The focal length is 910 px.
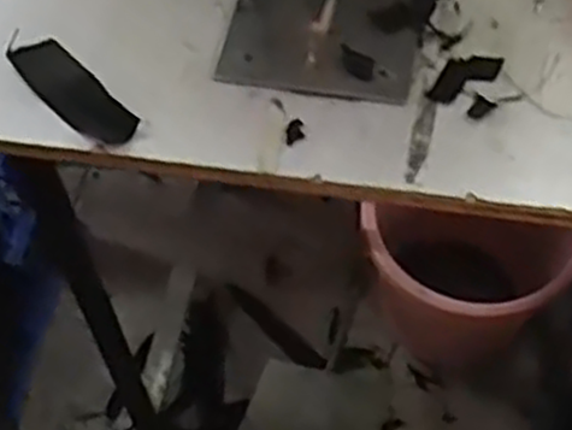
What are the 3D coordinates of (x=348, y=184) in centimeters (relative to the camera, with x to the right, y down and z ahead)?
(2.8, -1.3, 40.3)

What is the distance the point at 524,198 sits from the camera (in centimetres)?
39.1

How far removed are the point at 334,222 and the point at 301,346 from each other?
165mm

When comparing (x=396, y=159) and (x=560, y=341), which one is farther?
(x=560, y=341)

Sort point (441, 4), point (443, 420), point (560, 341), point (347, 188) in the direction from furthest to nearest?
1. point (443, 420)
2. point (560, 341)
3. point (441, 4)
4. point (347, 188)

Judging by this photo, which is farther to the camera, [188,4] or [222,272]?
[222,272]

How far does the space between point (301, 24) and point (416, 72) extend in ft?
0.204

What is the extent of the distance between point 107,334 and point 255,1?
515mm

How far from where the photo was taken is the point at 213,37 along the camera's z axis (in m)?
0.445

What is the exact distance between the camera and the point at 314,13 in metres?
0.447

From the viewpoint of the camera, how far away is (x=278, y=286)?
1.129m

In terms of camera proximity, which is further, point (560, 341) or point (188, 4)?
point (560, 341)

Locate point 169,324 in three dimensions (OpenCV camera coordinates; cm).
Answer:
(-12.5, 11.8, 99.4)

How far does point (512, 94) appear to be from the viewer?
1.361 ft

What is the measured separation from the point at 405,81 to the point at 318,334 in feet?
2.428

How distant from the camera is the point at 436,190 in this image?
39.6cm

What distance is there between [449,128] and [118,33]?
0.168 meters

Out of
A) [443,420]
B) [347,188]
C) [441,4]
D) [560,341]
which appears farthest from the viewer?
[443,420]

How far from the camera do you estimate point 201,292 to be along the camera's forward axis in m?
1.114

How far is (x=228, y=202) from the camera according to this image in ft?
3.546

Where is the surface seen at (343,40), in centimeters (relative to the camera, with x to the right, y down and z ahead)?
(2.8, -8.4, 43.8)

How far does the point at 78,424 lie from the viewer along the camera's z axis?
3.481 feet

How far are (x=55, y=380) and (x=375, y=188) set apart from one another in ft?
2.482
